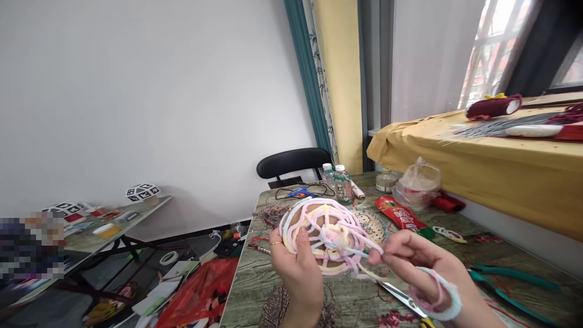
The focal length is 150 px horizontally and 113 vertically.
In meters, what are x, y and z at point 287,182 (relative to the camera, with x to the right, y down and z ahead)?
(-0.031, 0.184, 1.129)

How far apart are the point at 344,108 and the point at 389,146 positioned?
0.282 meters

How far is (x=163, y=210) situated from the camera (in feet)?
3.895

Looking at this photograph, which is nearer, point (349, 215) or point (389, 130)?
point (349, 215)

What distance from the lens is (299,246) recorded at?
20.5 cm

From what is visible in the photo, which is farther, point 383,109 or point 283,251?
point 383,109

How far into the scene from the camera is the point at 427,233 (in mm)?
404

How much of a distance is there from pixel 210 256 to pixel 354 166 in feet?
4.549

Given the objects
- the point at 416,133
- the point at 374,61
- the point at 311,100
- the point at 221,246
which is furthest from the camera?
the point at 221,246

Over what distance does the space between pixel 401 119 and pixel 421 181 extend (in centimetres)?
34.6

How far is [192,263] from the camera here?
1.131 m

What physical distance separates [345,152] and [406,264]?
652mm

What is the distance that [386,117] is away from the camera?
59.1 cm

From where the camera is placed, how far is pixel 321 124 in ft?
2.606

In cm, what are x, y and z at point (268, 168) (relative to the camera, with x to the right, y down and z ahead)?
(-14.1, 3.4, 89.0)

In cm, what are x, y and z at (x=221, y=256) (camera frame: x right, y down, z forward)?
(-50.4, 89.7, 107.6)

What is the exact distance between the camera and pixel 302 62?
2.233 feet

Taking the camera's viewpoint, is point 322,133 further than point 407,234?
Yes

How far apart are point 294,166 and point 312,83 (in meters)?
0.582

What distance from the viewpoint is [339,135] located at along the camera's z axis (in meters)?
0.689

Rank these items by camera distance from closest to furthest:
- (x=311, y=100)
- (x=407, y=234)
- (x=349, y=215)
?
(x=407, y=234) → (x=349, y=215) → (x=311, y=100)

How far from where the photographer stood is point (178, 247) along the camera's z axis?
1283 millimetres

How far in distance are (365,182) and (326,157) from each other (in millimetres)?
305
